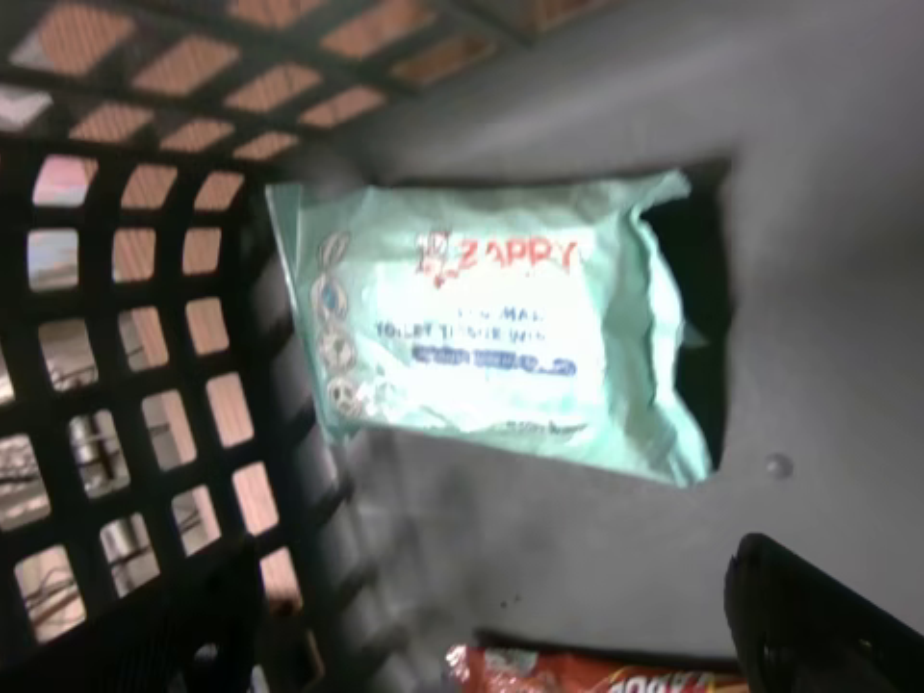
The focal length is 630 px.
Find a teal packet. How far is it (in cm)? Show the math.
Location: (487, 301)
Edge pixels: (485, 189), (493, 445)
Span in the image = √((493 - 485)² + (445 - 189)²) = 256 px
Real span ≈ 7.0 cm
Distance from the camera = focal length · real span / span in the image = 630 · 7.0 / 256 = 17.2 cm
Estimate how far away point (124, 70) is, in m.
0.133
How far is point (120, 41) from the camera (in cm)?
12.2
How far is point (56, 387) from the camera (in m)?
0.190
